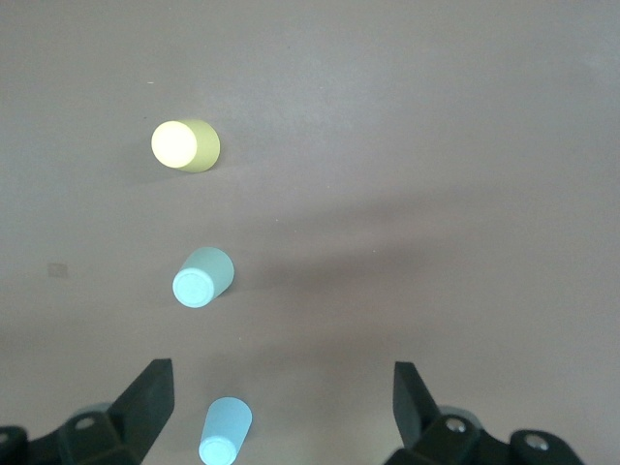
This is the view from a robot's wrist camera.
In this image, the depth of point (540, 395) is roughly 61.9 cm.
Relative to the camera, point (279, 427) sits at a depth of 63.6 cm.
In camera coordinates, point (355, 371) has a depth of 61.2 cm.
